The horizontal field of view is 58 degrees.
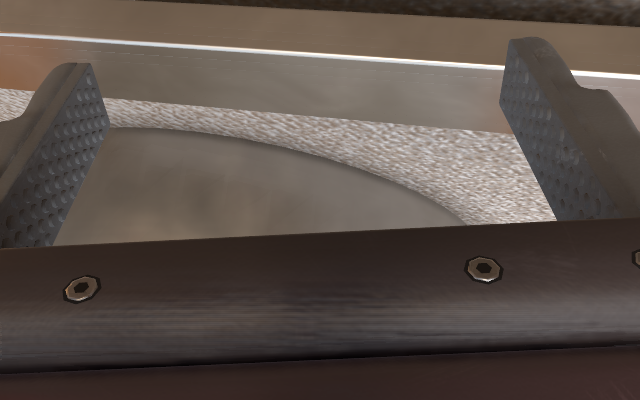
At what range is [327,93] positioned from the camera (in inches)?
11.31

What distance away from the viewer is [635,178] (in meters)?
0.10

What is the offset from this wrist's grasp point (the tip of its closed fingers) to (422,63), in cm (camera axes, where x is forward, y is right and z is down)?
(8.8, 4.9, -2.6)

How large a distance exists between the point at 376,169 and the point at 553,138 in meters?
0.34

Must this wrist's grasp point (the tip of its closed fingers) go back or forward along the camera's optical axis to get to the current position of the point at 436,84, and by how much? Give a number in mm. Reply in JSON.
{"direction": "forward", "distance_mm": 101}

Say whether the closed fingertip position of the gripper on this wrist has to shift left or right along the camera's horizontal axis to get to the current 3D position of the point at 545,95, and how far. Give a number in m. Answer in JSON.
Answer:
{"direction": "right", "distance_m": 0.055}

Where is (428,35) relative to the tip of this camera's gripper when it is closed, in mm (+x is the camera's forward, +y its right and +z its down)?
(92, 52, -39)

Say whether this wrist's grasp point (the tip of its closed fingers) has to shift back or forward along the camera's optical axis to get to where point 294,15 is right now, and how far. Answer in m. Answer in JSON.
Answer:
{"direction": "forward", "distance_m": 0.106}

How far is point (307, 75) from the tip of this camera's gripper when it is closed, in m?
0.12

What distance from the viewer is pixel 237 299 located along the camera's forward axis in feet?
0.23

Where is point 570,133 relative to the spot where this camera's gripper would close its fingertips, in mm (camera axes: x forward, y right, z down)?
(-43, 56, 19)

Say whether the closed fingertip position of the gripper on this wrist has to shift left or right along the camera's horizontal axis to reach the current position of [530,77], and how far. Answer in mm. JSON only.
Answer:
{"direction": "right", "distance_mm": 55}

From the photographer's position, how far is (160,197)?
43.7cm

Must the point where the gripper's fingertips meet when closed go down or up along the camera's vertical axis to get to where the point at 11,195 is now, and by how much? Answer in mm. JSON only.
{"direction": "down", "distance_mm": 31}

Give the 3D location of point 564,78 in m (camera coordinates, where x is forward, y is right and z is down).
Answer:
(0.134, 0.056, -0.028)

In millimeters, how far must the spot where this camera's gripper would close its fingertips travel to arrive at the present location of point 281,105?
149

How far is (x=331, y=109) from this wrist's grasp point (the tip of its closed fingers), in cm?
14.3

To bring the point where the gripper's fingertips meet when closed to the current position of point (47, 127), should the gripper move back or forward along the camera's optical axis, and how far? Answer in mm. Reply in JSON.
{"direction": "back", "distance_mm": 30}

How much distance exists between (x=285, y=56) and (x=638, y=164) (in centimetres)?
18.1

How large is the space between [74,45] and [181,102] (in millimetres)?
62
